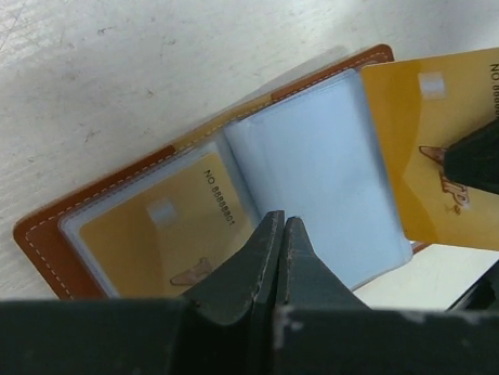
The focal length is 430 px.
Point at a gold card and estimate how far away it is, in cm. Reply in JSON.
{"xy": [157, 242], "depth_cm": 15.1}
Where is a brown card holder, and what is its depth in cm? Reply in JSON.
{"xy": [37, 233], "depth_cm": 13.7}
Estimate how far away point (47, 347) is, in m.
0.03
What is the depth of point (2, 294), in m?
0.14
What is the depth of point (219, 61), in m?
0.16
